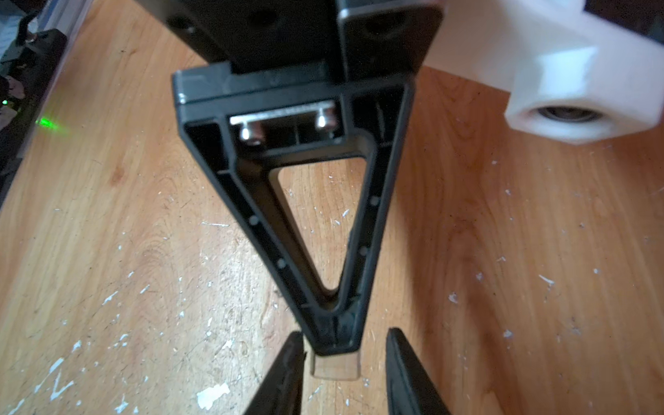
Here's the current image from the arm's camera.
So how far away from us is point (545, 89) in this picture?
[A] 1.9 centimeters
[B] 3.6 centimeters
[C] 1.0 centimeters
[D] 6.9 centimeters
[D]
What's the range from the camera to point (562, 20)?
[A] 3.4 centimeters
[B] 6.3 centimeters
[B]
Distance of point (70, 69) from the lens?
[A] 64.4 centimeters
[B] 30.6 centimeters
[C] 6.9 centimeters
[D] 14.6 centimeters
[B]
distance from camera to point (345, 121)?
[A] 7.1 centimeters
[B] 24.1 centimeters
[C] 3.8 centimeters
[D] 13.1 centimeters
[A]
Guess how far point (51, 108) is from the lens.
[A] 17.7 centimeters
[B] 10.7 centimeters
[C] 29.1 centimeters
[D] 6.5 centimeters
[C]
From the viewpoint of this shot, is point (573, 84) under 10 centimeters away?
[A] No
[B] Yes
[B]
